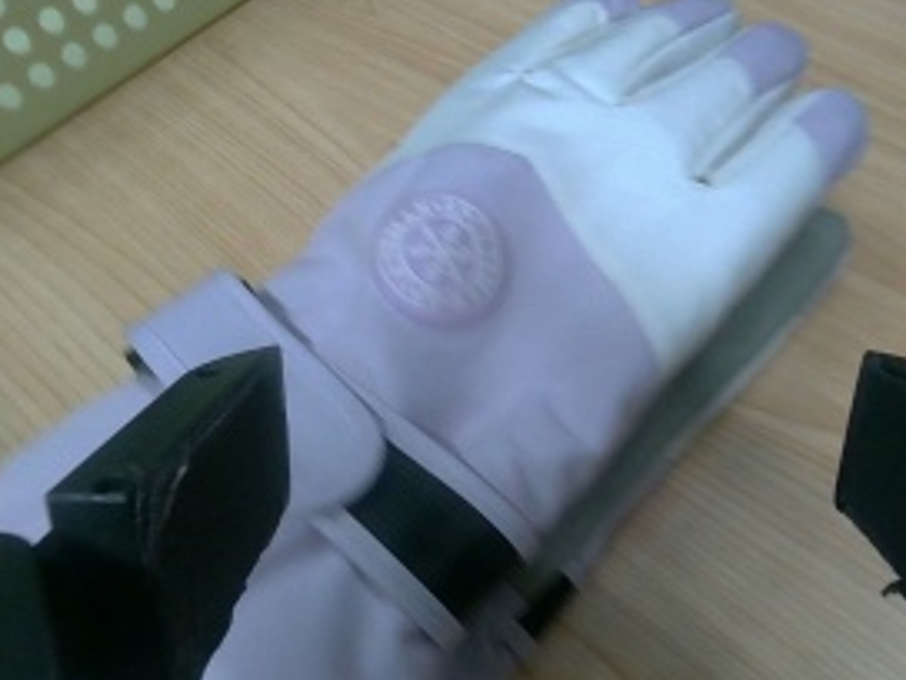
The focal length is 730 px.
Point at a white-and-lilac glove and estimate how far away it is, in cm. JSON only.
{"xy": [521, 275], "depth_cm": 15.8}
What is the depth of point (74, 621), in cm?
6.6
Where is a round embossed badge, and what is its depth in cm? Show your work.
Location: (441, 258)
Endpoints: (378, 260), (504, 260)
Size in pixels = 504 - 378 = 126 px
Actual size ≈ 2.7 cm
Distance = focal length * actual size / size in pixels = 730 * 2.7 / 126 = 15.6 cm
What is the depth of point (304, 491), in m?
0.13
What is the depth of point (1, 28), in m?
0.26
